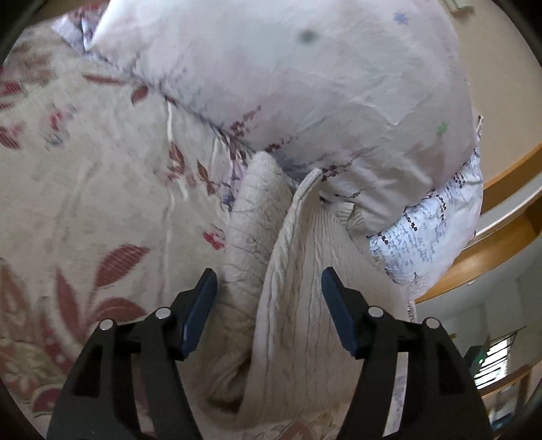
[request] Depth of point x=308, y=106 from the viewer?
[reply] About 0.141 metres
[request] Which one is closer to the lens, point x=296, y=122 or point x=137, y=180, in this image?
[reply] Point x=137, y=180
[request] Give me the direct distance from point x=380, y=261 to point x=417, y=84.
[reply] About 0.323 metres
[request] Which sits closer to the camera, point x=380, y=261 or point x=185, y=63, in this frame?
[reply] Point x=185, y=63
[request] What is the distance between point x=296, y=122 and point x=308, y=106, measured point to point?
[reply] About 0.018 metres
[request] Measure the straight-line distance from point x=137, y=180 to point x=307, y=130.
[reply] About 0.134 metres
